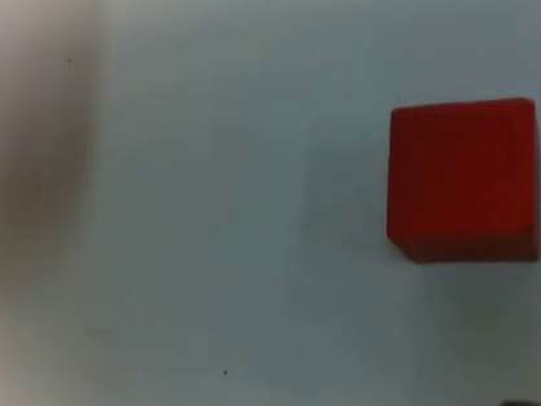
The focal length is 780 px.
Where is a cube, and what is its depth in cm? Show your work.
Position in the image: (464, 179)
Endpoints: (461, 101), (463, 261)
Span in pixels = √((463 - 461)² + (261 - 101)²) = 160 px
Physical span ≈ 6.1 cm
Depth = focal length · physical span / span in pixels = 780 · 6.1 / 160 = 29.7 cm
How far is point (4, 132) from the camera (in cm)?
43.6
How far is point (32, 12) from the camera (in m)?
0.453
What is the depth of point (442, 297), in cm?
31.9
